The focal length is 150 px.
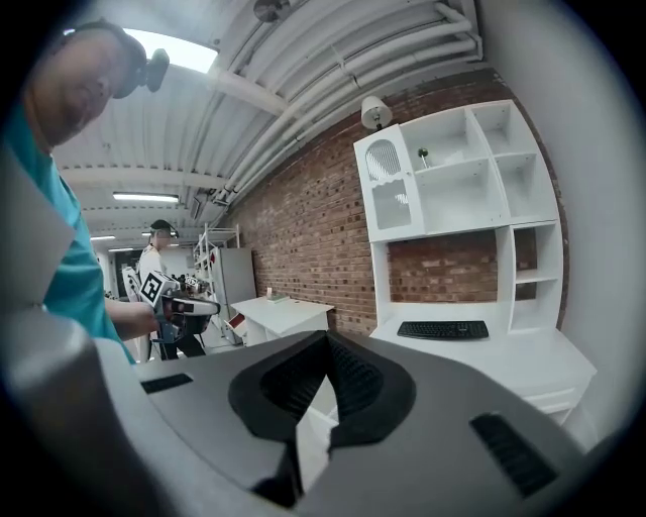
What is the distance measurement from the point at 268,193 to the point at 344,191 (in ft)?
4.347

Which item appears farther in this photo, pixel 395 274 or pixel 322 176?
pixel 322 176

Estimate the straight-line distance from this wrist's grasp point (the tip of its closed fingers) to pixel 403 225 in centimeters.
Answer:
76.1

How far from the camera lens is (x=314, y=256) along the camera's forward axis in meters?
1.559

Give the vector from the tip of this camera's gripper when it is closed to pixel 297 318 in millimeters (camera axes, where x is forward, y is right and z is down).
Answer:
(1085, -222, 407)

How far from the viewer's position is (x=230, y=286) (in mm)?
2074

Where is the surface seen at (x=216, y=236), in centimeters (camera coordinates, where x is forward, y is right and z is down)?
(273.7, -223.3, -51.9)

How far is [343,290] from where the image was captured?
1.366m

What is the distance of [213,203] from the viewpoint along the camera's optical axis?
268.6 centimetres

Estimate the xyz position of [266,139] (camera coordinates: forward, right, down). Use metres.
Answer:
(1.314, -0.619, -1.297)

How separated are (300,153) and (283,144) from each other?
8.95 inches

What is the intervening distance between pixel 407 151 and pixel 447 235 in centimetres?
56.1

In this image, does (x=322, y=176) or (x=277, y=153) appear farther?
(x=277, y=153)

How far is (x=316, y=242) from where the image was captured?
1.525m

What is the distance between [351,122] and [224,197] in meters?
2.647

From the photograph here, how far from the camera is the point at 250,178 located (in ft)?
6.649

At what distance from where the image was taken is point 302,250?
5.480ft

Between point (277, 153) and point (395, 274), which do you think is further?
point (277, 153)

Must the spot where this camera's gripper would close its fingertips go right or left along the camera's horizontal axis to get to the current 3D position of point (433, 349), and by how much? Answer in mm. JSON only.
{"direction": "right", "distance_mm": 475}

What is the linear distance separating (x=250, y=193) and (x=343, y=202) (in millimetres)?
2017

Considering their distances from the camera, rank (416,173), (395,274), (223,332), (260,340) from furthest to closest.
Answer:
(223,332), (260,340), (395,274), (416,173)

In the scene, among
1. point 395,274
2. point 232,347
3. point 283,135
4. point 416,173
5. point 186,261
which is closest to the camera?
point 416,173

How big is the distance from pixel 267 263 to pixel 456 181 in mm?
2264

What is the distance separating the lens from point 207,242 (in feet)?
7.464

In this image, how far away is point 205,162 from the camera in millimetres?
1878

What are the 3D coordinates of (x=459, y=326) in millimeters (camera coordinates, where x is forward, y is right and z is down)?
(574, 657, 316)

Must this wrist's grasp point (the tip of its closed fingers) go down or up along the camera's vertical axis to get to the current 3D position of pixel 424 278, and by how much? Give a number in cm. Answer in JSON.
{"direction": "down", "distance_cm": 5.6}
